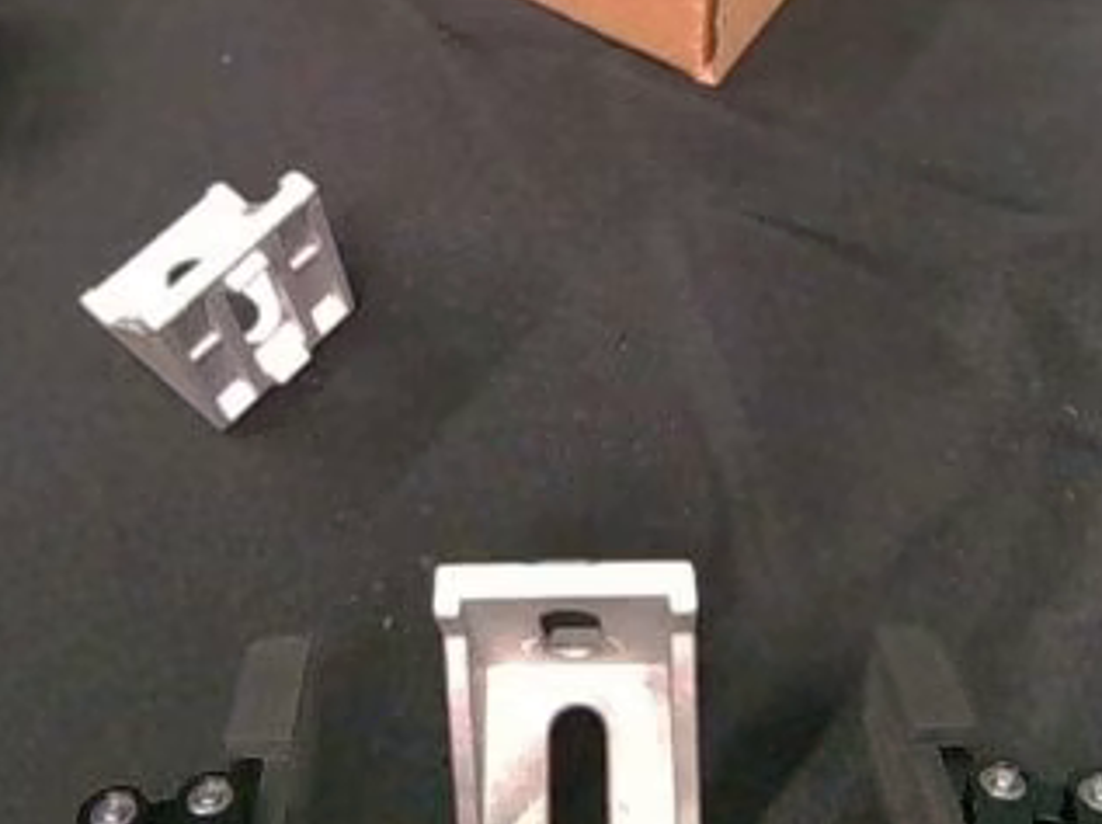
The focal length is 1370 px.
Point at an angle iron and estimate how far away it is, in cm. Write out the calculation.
Pixel: (568, 790)
Opposite edges: (453, 746), (696, 740)
Span in pixels = √((696 − 453)² + (746 − 740)²) = 243 px
Actual span ≈ 3.4 cm
Distance from the camera = focal length × actual span / span in pixels = 1370 × 3.4 / 243 = 19.2 cm
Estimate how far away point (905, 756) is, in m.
0.145
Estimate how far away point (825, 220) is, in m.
0.260
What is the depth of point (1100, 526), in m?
0.224
